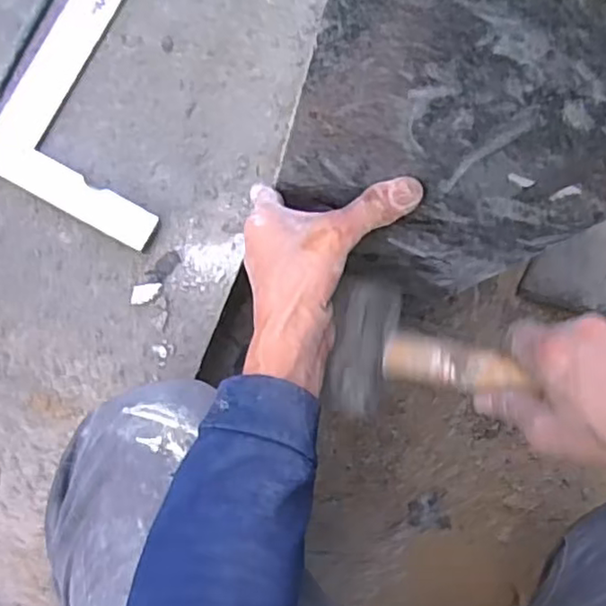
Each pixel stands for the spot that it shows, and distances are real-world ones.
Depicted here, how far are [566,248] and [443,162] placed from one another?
1.625ft

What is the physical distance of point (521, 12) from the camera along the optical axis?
0.25m

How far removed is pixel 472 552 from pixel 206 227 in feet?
1.61

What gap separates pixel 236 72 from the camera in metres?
0.65

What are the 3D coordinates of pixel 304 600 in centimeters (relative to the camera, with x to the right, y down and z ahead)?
(0.1, 21.0, 43.5)

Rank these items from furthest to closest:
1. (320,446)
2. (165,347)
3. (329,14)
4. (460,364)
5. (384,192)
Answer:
(320,446)
(165,347)
(460,364)
(384,192)
(329,14)

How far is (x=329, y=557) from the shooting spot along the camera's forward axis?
71.4 centimetres

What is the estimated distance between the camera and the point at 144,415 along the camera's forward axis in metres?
0.40

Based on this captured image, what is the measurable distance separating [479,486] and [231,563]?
1.712ft

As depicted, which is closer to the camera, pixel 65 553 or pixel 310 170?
pixel 65 553

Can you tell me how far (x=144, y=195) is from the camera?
2.013ft

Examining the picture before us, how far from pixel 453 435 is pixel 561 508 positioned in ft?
0.53

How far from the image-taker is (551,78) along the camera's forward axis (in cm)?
27.4

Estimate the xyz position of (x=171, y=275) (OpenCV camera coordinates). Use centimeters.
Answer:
(-12.1, -2.2, 60.2)

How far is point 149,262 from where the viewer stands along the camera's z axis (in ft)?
1.97

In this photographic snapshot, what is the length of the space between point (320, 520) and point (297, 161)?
1.454 feet

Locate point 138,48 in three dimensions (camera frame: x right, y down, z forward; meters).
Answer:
(-0.154, -0.230, 0.643)

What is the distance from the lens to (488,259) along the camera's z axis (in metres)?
0.47

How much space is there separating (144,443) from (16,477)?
0.24 m

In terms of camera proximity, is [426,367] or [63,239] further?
[63,239]

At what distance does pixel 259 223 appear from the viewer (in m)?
0.45

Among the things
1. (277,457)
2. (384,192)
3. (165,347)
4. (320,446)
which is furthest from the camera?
(320,446)

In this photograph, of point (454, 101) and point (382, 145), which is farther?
point (382, 145)
